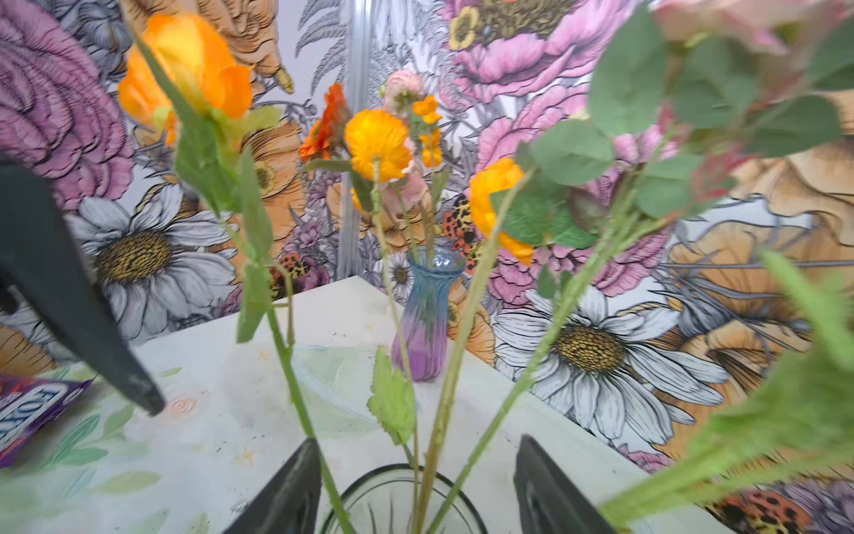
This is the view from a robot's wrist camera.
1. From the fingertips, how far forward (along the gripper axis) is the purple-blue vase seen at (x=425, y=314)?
38.1 cm.
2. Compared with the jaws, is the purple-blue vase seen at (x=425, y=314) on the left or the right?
Right.
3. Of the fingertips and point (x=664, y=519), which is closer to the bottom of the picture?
Point (x=664, y=519).
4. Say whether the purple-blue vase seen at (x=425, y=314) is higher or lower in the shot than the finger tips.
Higher.
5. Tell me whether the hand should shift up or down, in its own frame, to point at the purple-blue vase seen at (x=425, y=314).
Down.
